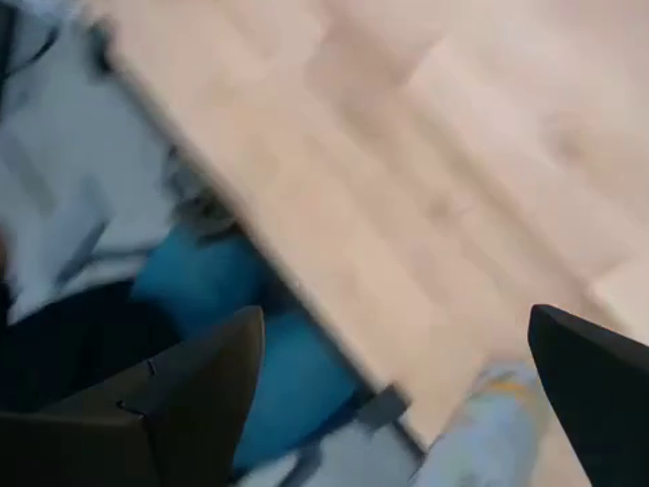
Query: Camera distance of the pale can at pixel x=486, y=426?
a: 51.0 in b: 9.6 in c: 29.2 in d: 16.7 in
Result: b: 9.6 in
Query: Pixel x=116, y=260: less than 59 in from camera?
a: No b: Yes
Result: b: Yes
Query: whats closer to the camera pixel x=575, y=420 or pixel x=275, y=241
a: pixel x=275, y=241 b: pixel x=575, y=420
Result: b: pixel x=575, y=420
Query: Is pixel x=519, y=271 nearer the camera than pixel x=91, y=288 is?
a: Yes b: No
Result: a: Yes
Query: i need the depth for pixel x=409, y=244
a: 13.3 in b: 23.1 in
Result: a: 13.3 in
